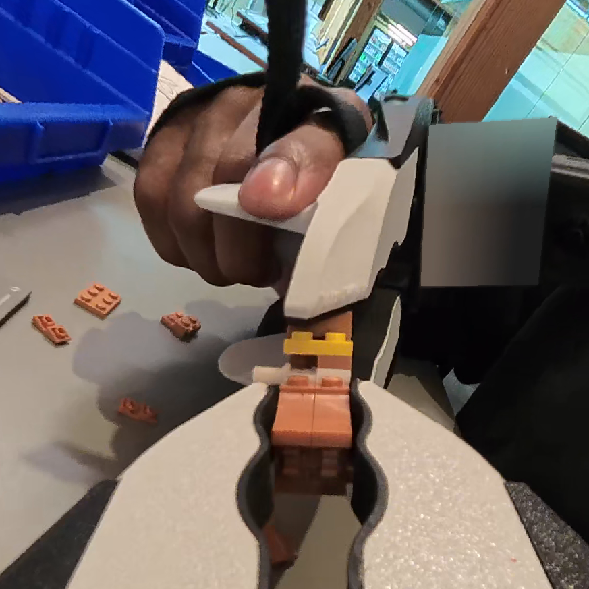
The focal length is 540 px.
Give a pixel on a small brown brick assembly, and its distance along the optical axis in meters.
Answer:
(310, 424), 0.110 meters

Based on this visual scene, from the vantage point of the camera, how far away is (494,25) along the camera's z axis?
5.421 feet

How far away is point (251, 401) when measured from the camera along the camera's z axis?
0.114 meters

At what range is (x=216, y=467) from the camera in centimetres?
9.2

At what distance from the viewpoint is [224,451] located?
0.318 feet

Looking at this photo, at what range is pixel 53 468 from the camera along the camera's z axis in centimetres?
19.0

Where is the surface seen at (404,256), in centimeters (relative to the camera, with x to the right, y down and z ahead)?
(4.4, -1.1, 22.3)

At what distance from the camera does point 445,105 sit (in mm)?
1721

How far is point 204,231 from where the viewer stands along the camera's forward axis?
223 millimetres

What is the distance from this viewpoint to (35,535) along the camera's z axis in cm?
16.3

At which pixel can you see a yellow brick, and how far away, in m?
[316,345], 0.126 m
